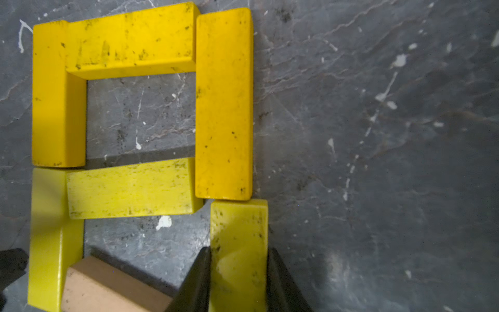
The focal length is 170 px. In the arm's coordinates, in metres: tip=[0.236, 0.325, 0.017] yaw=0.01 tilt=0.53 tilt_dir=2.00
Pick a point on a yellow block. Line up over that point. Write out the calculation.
Yellow block: at (224, 60)
Where the gripper would land: (241, 255)
Error right in the picture ≈ -0.007 m
Error up in the picture ≈ 0.095 m
Picture right, in the arm's axes = (cos(yaw), sin(yaw)) = (cos(0.01), sin(0.01)) = (1.000, 0.010)
Picture up, in the arm's axes = (-sin(yaw), cos(yaw)) = (-0.010, 1.000)
Move = error right × picture right + error up × picture up = -0.007 × (1.000, 0.010) + 0.095 × (-0.010, 1.000) = (-0.008, 0.095) m
Target = tip + move = (0.236, 0.325) + (-0.008, 0.095) = (0.228, 0.420) m
Length of the move = √((-0.008)² + 0.095²) = 0.095 m
Lined up before moving (within 0.02 m)? 0.095 ≥ 0.02, so no
